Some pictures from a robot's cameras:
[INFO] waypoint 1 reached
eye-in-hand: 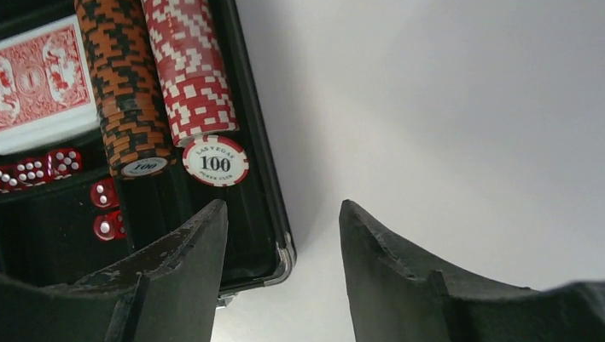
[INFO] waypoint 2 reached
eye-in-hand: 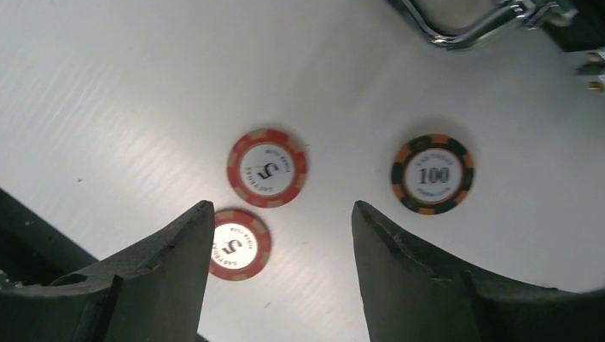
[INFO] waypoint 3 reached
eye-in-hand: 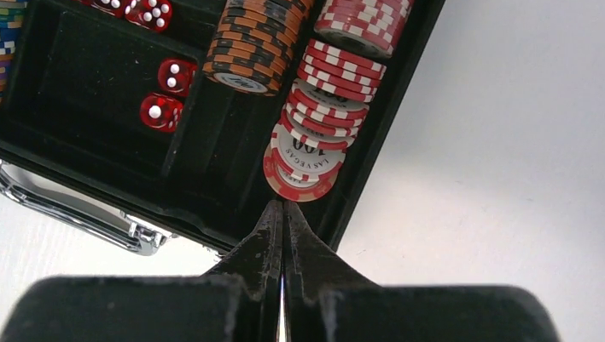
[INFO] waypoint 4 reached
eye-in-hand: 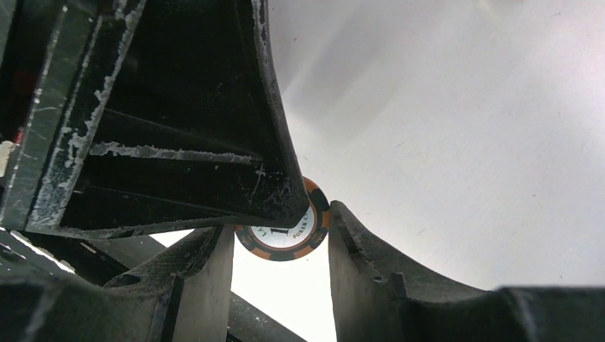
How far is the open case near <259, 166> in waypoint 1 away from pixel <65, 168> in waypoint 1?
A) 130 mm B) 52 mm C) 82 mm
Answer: A)
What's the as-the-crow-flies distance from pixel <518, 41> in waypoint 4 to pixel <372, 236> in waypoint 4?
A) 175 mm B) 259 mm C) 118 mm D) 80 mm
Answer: A)
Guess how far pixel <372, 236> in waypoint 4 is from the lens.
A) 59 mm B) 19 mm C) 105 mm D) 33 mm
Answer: C)
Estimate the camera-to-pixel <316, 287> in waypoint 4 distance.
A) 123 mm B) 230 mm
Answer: B)
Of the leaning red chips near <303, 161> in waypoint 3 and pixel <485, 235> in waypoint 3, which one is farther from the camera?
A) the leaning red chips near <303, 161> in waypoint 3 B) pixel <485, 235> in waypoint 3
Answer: B)
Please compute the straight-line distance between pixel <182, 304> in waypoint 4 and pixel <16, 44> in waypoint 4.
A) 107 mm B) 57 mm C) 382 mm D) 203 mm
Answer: B)
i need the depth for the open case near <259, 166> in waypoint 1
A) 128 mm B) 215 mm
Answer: B)
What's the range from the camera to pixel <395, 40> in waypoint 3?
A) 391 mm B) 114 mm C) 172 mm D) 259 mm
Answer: C)
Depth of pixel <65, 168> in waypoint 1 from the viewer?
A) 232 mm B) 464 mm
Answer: A)
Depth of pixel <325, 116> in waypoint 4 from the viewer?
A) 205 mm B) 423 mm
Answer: A)
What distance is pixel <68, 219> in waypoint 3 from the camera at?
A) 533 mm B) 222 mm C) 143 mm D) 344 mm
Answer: B)
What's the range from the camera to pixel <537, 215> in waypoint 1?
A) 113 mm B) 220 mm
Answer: B)
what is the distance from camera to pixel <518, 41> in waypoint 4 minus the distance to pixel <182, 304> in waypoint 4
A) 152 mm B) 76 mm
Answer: A)
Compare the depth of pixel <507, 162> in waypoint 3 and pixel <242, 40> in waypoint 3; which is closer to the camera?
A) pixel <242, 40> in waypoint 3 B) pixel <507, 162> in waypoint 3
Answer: A)
